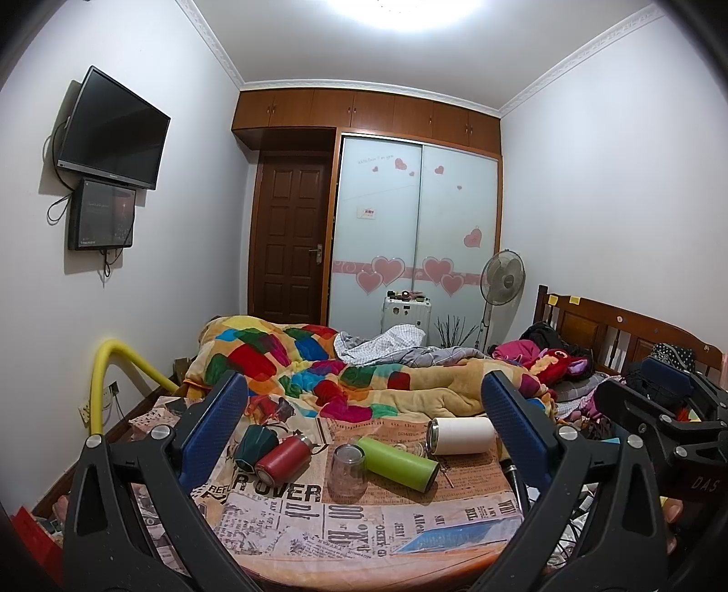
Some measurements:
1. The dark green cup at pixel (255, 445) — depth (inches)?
About 17.4 inches from the camera.
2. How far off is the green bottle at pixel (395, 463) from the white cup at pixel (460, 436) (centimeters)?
Looks like 15.0 centimeters.
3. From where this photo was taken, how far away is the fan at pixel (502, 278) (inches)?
It's 74.4 inches away.
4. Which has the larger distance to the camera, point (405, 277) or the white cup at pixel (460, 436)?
It's point (405, 277).
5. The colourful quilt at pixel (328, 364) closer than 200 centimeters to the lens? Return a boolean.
true
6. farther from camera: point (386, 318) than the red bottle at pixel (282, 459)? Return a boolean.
true
